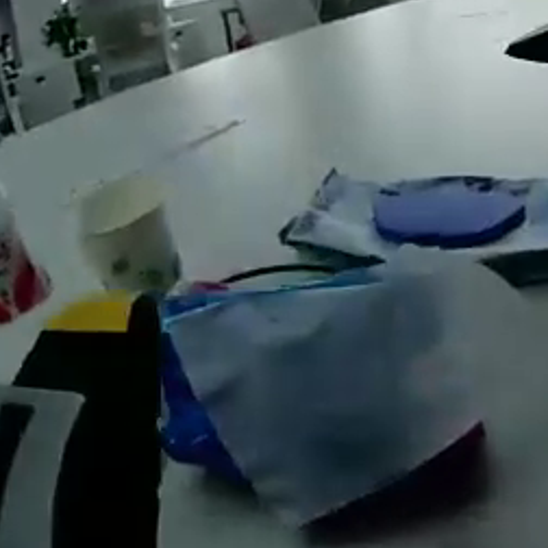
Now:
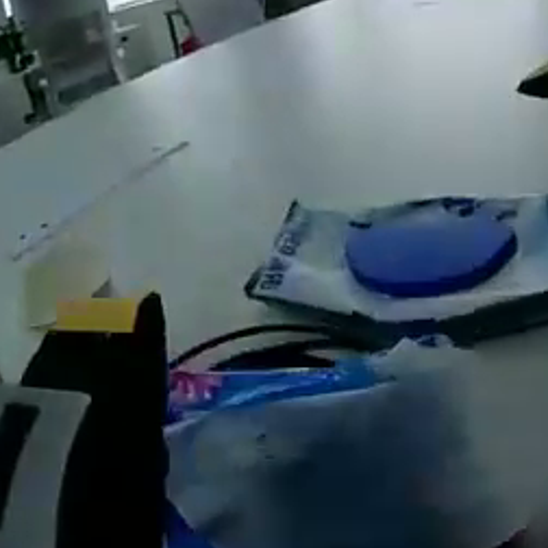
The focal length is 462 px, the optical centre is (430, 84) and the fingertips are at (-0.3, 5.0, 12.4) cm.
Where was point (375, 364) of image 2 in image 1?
[381, 266]
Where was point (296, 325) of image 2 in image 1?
[319, 265]
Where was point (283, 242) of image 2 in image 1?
[318, 200]
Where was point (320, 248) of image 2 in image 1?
[351, 208]
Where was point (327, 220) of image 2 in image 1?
[360, 189]
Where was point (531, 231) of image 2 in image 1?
[539, 206]
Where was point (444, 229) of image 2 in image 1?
[462, 199]
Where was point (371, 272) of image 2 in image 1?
[392, 226]
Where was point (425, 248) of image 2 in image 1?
[442, 212]
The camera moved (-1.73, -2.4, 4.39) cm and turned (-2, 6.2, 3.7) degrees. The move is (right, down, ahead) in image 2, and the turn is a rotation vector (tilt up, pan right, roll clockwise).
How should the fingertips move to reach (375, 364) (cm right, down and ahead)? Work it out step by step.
Match in image 1: (381, 266)
Lens distortion: too large to triangulate
Estimated depth ~ 13.6 cm
Right of the camera ~ -1.9 cm
Down from the camera ~ 9.5 cm
Offset = (right, down, depth) - fingertips = (-1.9, 9.5, 13.6) - (-0.3, 5.0, 12.4) = (-1.6, 4.5, 1.2) cm
Between the fingers? no
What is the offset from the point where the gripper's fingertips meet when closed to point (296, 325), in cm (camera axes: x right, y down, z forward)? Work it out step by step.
Match in image 1: (319, 265)
Lens distortion: too large to triangulate
Estimated depth ~ 24.8 cm
Right of the camera ~ -8.2 cm
Down from the camera ~ 14.8 cm
Offset = (right, down, depth) - fingertips = (-8.2, 14.8, 24.8) - (-0.3, 5.0, 12.4) = (-7.9, 9.8, 12.4) cm
Between the fingers? no
